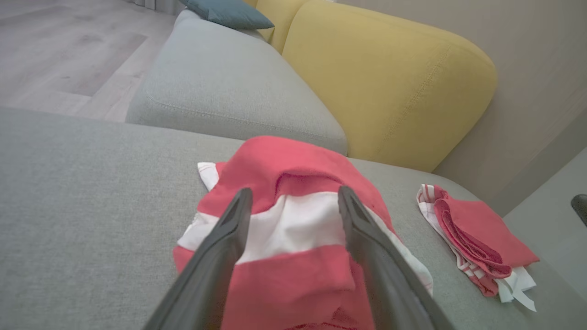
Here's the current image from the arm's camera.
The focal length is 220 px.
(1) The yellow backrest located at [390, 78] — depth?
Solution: 605 millimeters.
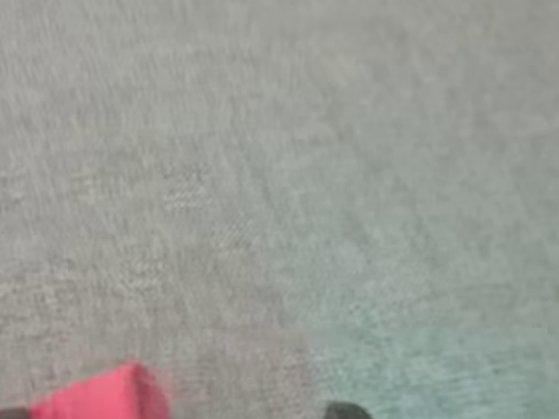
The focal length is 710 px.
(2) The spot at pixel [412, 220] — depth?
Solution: 137 millimeters.
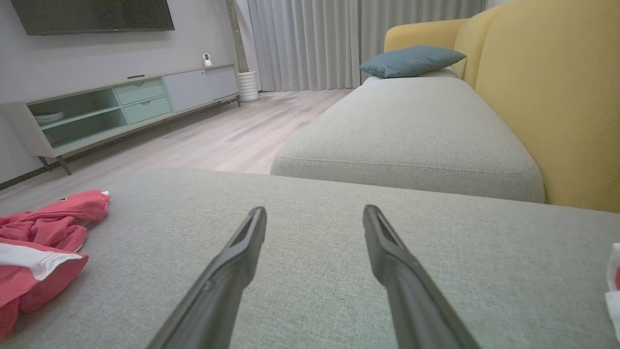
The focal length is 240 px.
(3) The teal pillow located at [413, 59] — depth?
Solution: 1398 millimeters.
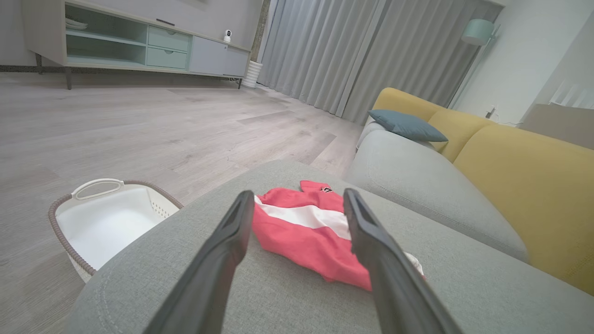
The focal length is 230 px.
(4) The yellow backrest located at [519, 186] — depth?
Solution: 863 millimeters.
